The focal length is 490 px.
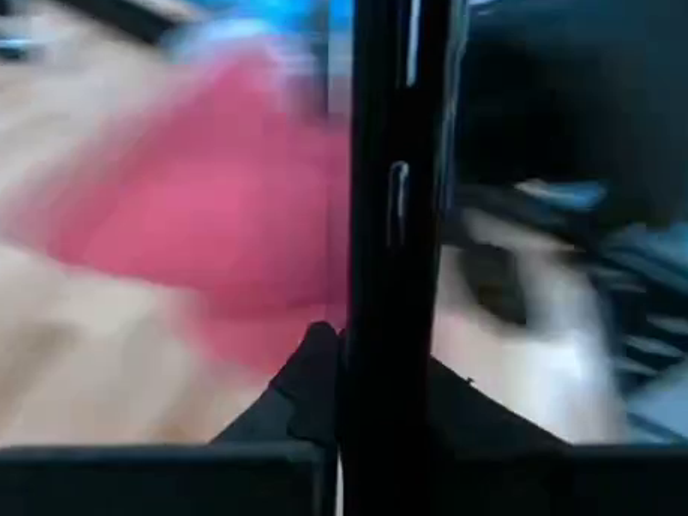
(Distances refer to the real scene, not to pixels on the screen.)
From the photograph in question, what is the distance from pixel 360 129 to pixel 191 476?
44 mm

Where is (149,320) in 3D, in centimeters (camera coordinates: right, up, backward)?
(-12.7, -4.0, -30.6)

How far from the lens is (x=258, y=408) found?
0.07 m

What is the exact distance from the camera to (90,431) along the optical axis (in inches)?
9.57

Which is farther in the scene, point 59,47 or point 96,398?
point 59,47

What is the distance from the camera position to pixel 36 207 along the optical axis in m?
0.33

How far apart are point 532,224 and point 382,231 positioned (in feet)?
1.89

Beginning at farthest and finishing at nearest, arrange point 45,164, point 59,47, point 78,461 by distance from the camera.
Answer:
point 59,47 > point 45,164 > point 78,461

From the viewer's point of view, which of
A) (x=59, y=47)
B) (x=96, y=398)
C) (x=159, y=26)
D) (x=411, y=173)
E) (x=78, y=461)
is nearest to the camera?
(x=78, y=461)

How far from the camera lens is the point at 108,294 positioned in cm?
30.8

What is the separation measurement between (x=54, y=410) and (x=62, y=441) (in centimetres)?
1.8

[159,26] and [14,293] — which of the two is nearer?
[14,293]

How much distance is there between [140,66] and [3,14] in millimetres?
134

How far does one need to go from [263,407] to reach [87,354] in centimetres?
24.9

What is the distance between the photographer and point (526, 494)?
1.54 inches

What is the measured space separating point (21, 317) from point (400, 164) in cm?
29.1

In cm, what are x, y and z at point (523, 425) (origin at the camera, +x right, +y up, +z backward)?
(2.4, -2.2, -6.5)

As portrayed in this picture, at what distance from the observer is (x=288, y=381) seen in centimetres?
7.5

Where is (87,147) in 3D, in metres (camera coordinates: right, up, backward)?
(-0.221, 0.095, -0.405)

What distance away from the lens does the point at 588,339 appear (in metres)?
0.49

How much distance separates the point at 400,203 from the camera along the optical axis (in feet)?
0.21

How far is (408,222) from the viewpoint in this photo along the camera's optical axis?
0.06 meters

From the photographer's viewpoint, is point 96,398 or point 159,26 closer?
point 96,398
